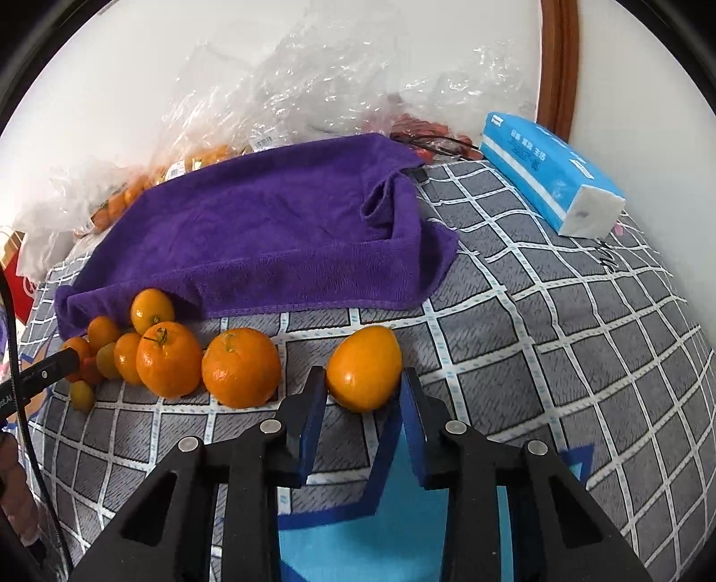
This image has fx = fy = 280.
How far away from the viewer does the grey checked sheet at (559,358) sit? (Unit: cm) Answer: 12.0 centimetres.
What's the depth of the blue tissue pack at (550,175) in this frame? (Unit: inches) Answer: 6.7 inches.
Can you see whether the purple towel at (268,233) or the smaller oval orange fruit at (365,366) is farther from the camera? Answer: The purple towel.
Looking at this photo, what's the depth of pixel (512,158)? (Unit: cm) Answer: 21.6 centimetres.
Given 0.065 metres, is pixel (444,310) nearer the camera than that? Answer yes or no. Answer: No.
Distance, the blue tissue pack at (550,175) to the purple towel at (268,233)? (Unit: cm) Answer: 24.2 centimetres.
